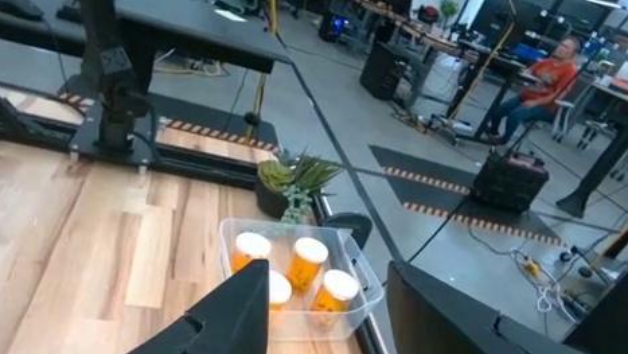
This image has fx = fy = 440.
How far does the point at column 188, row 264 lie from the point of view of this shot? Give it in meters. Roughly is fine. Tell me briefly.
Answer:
Roughly 0.57 m from the viewpoint.
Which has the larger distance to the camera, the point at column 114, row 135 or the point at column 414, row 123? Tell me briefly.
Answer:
The point at column 414, row 123, I'd say.
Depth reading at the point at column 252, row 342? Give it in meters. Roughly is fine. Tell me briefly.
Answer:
Close to 0.08 m.
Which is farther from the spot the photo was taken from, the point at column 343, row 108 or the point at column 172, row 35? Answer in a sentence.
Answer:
The point at column 343, row 108 is the farther one.
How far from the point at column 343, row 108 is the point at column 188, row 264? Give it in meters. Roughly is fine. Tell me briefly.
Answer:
~4.06 m
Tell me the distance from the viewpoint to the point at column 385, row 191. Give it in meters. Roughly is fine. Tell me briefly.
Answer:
Maybe 3.15 m.
